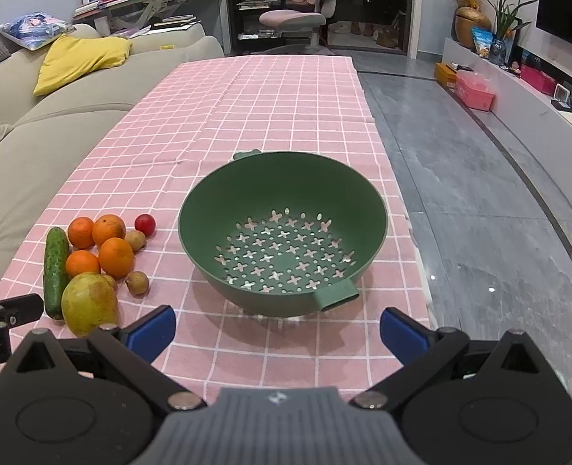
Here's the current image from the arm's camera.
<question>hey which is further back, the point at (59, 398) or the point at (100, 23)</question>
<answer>The point at (100, 23)</answer>
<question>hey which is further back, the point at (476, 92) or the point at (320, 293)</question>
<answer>The point at (476, 92)</answer>
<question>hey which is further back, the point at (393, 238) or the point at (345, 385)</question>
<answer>The point at (393, 238)</answer>
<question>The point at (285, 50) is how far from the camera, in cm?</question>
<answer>219.6 cm</answer>
